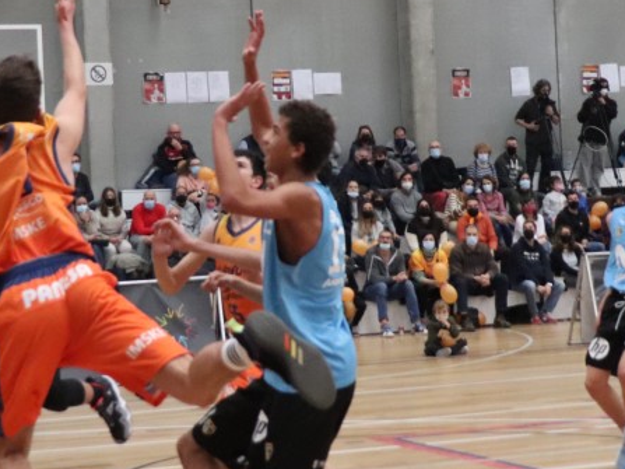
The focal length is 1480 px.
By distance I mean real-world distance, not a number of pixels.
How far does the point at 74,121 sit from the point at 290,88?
19583 mm

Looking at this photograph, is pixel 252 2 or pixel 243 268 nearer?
pixel 243 268

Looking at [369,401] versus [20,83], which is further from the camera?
[369,401]

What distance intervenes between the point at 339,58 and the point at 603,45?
4.94 m

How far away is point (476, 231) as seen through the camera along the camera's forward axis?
20.2m

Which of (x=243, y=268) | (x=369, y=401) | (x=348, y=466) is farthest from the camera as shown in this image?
(x=369, y=401)

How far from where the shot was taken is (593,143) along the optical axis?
25.2 meters

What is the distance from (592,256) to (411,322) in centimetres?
347

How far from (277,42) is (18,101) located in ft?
65.1

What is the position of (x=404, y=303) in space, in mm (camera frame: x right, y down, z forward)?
(1249, 933, 20309)

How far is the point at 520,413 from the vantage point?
1109cm

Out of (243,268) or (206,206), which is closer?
(243,268)

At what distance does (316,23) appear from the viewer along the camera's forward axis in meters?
24.9

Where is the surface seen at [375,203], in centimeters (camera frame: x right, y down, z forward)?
(88, -43, 2106)

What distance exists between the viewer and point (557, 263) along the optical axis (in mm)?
21334

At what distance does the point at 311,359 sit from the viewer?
4.50 meters

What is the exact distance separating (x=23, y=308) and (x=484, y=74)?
70.9ft

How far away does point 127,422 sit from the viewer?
5433mm

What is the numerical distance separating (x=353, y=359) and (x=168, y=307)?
11332mm

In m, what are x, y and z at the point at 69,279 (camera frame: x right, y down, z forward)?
(-0.81, 0.15, 4.87)

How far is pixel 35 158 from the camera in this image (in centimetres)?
500

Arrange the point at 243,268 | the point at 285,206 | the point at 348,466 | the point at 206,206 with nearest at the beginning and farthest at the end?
the point at 285,206 < the point at 243,268 < the point at 348,466 < the point at 206,206

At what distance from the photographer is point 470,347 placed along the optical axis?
57.1 feet
